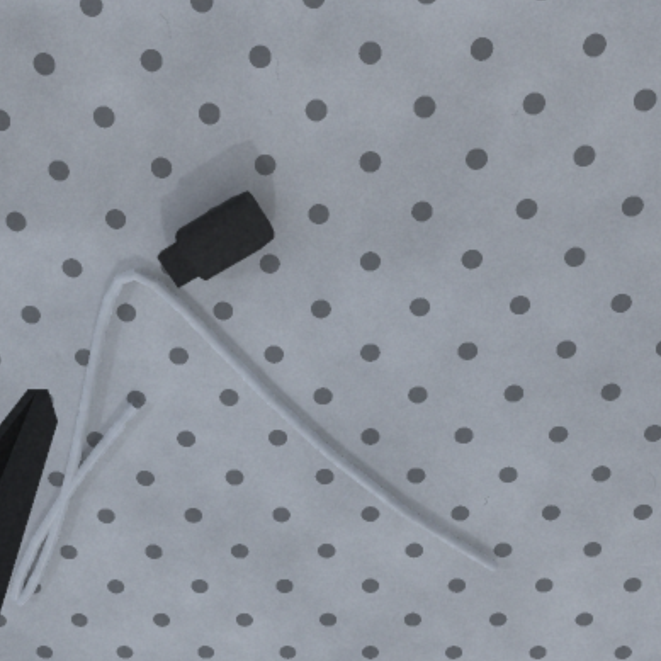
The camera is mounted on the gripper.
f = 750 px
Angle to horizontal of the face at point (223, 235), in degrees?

0°.

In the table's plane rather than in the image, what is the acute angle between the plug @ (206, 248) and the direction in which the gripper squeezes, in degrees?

31°.

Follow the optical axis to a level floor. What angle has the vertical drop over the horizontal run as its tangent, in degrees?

66°.

